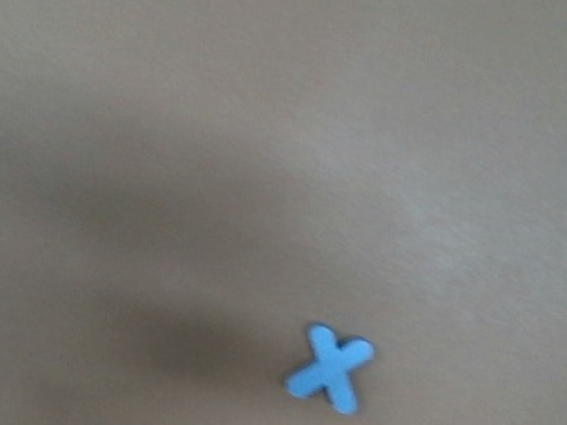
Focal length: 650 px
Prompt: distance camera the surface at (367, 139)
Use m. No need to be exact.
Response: 0.27 m

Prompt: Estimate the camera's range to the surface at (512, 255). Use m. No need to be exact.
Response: 0.27 m

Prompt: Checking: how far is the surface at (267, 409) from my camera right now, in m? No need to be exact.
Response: 0.27 m

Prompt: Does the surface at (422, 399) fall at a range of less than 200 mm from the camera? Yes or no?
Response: no

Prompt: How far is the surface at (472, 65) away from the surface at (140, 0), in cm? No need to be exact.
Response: 13 cm

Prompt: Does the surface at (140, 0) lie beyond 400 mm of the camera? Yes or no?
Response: no

